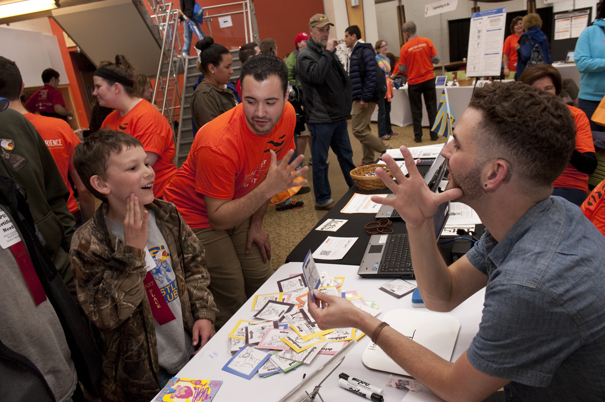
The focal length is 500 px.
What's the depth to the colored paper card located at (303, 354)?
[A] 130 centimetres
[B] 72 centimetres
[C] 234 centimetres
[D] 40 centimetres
A

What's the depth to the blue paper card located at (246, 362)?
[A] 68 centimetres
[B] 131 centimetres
B

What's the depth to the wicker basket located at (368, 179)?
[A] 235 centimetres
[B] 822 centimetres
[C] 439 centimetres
A

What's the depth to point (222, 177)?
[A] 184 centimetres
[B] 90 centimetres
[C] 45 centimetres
A

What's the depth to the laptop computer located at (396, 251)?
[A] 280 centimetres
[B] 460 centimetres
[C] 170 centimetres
C

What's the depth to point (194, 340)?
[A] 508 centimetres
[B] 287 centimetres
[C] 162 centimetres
C

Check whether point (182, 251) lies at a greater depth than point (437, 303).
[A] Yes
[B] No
A

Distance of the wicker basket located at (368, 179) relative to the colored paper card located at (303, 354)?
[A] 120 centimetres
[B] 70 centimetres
A

